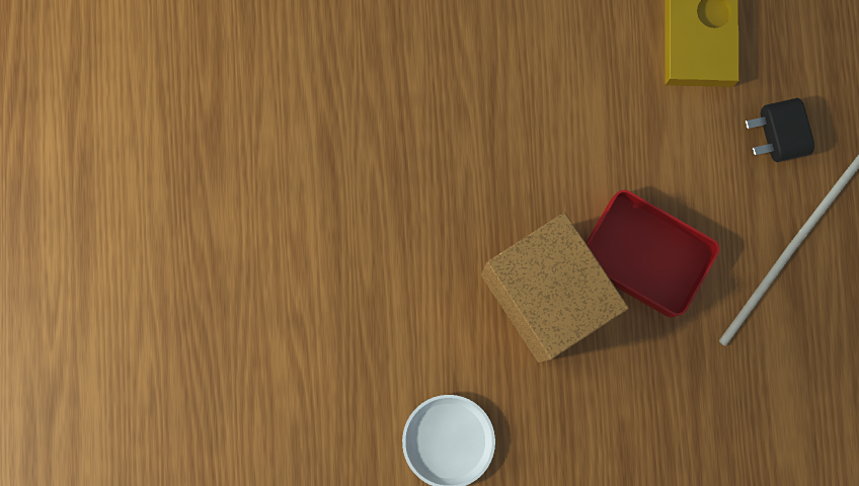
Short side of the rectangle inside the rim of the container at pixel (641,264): 63mm
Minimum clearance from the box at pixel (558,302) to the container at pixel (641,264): 4mm
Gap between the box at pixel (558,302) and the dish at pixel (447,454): 57mm
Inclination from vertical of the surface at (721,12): 89 degrees
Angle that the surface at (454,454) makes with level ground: 0 degrees
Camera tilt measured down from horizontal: 83 degrees
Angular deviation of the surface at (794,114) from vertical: 90 degrees
